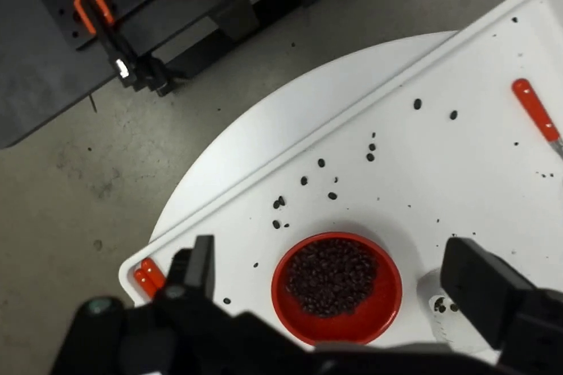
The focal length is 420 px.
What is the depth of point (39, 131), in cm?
143.1
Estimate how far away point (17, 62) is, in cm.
47.4
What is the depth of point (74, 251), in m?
1.53
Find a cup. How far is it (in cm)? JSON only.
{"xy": [453, 335], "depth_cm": 59.4}
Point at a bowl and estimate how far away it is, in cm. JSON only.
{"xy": [368, 321], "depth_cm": 56.8}
